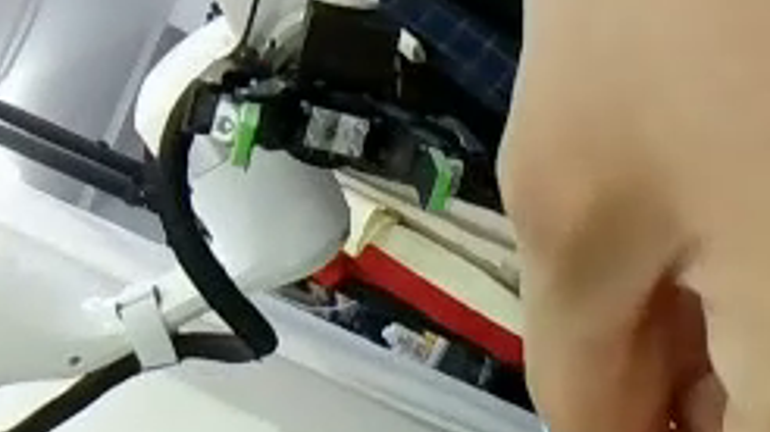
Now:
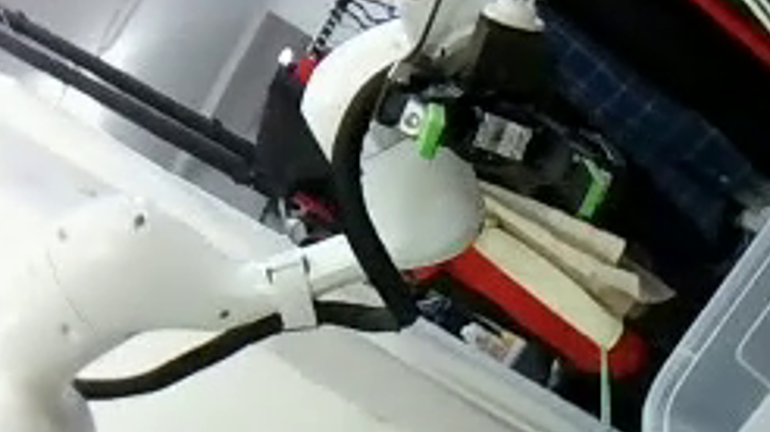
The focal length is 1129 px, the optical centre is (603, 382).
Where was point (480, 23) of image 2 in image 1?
[309, 6]
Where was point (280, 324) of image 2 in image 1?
[137, 363]
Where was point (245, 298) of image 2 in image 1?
[96, 340]
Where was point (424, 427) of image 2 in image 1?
out of view
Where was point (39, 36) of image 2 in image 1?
out of view
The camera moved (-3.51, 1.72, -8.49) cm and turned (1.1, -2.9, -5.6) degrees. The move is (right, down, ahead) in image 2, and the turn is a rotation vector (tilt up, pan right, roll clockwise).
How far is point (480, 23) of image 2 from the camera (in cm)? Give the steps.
Match in image 1: (309, 6)
Lens distortion: too large to triangulate
Estimated depth ≈ 67.9 cm
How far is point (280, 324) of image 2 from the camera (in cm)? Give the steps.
Match in image 1: (137, 363)
Lens distortion: too large to triangulate
Estimated depth ≈ 83.9 cm
